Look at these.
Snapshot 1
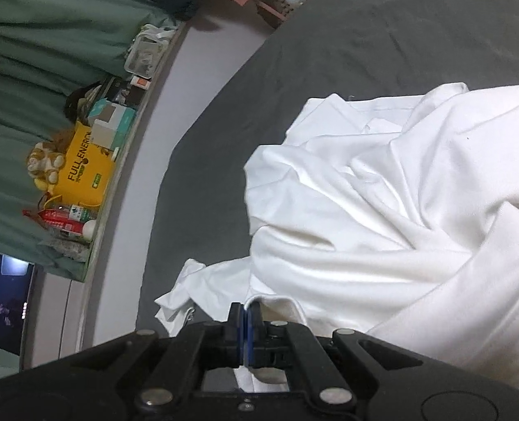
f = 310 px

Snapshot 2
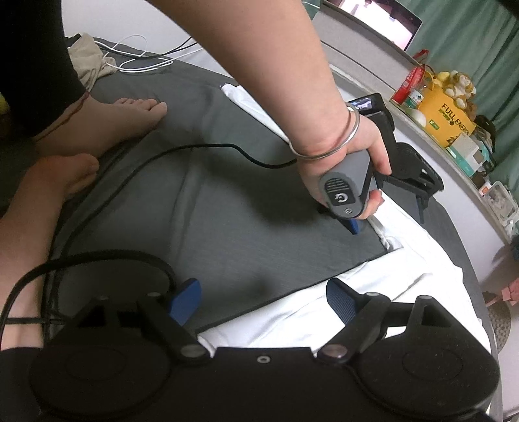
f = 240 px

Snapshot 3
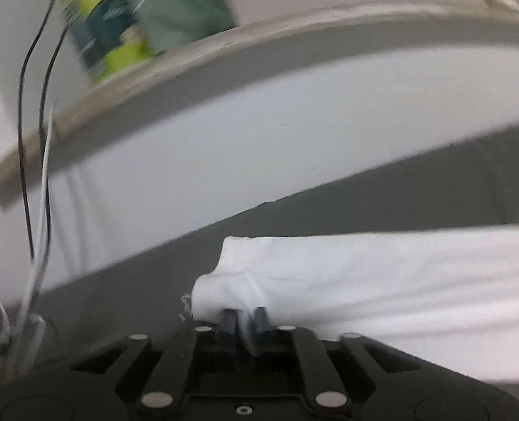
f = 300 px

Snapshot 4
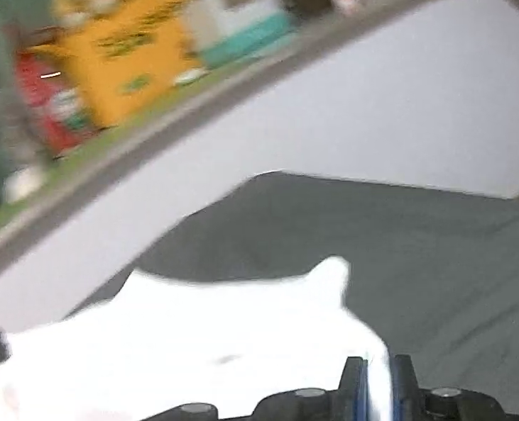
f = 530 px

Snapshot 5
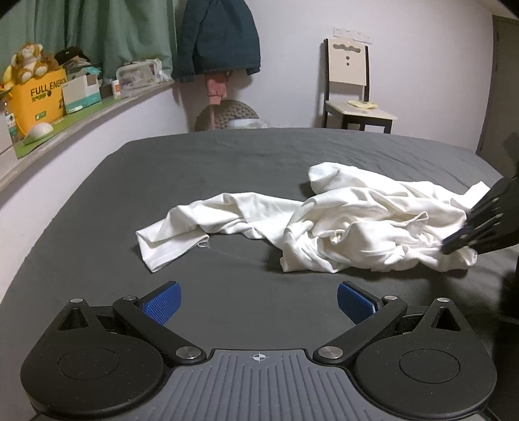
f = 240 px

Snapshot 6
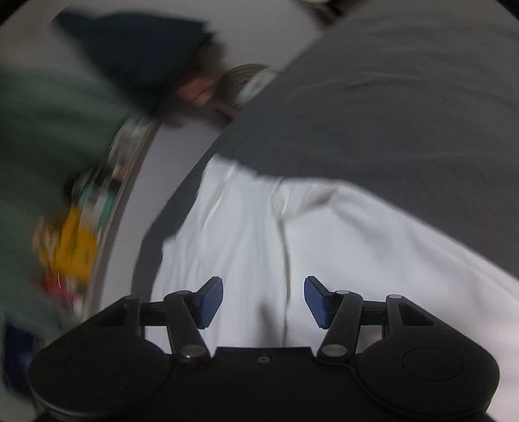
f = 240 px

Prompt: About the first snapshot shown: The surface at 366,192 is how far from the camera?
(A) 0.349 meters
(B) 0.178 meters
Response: B

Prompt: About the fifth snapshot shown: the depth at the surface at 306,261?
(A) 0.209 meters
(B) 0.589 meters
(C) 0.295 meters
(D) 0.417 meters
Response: C

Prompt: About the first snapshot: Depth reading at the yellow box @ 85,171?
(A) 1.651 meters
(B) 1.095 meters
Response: B

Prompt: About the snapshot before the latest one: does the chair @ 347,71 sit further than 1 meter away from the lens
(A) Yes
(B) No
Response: A

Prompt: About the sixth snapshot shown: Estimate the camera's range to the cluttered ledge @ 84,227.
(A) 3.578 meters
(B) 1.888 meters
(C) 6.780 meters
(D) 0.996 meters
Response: D

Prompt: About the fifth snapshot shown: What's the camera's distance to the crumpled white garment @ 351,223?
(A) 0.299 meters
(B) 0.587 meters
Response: A

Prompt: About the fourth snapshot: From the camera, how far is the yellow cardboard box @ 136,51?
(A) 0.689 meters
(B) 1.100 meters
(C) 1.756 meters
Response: B

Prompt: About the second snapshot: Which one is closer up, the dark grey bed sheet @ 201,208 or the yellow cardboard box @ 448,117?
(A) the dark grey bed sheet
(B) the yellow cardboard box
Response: A

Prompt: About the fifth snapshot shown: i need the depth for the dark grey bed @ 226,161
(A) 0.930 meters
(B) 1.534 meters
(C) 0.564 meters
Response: C

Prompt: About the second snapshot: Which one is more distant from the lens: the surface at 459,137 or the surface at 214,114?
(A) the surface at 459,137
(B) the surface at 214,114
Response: A

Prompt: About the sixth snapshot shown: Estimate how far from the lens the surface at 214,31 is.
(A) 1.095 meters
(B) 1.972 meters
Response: A

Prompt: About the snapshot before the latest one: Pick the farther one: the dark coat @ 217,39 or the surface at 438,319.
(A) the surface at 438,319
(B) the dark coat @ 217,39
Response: B

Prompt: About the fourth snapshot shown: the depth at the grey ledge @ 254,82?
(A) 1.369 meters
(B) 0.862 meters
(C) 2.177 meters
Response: B

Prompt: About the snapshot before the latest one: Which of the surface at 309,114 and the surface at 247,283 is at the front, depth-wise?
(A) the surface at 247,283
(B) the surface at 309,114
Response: A

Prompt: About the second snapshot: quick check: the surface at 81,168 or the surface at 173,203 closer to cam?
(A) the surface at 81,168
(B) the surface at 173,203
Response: A

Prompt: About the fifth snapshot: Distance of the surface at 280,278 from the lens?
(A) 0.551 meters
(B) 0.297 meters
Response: B

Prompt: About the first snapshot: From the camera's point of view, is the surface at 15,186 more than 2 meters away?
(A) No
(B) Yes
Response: A

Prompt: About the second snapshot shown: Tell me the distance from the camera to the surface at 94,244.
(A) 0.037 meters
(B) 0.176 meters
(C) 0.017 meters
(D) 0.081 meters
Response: B

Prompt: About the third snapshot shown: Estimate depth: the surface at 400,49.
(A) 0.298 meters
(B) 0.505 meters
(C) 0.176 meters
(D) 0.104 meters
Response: A

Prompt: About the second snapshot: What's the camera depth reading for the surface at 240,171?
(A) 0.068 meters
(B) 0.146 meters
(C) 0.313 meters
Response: C

